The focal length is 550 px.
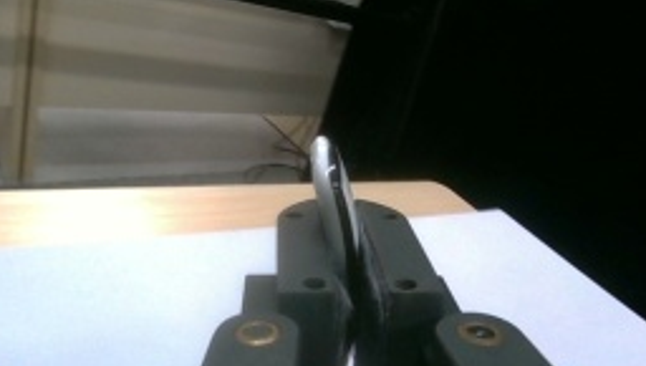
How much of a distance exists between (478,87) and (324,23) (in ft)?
1.775

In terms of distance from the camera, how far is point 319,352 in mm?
80

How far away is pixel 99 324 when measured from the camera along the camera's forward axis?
0.326 m

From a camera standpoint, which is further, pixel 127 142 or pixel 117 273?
pixel 127 142

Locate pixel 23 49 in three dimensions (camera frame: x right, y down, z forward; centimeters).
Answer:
(-70.1, -31.4, 125.0)

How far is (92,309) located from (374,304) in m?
0.302

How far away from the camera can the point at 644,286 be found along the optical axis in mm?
1130

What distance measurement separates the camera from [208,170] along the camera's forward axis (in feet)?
5.993

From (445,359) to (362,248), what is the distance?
1.13 inches

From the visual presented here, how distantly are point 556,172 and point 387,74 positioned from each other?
49.1cm

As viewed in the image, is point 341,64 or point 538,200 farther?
point 341,64

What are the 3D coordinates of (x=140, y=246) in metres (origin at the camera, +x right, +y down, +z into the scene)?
(-0.139, 0.048, 0.404)

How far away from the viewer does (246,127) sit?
76.08 inches

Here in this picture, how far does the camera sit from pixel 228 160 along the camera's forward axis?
1.964m

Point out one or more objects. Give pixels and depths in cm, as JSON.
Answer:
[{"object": "spoon", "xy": [331, 188], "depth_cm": 9.6}]

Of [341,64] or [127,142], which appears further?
[127,142]

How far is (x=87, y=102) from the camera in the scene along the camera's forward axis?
1.429m

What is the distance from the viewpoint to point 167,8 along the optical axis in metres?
1.418
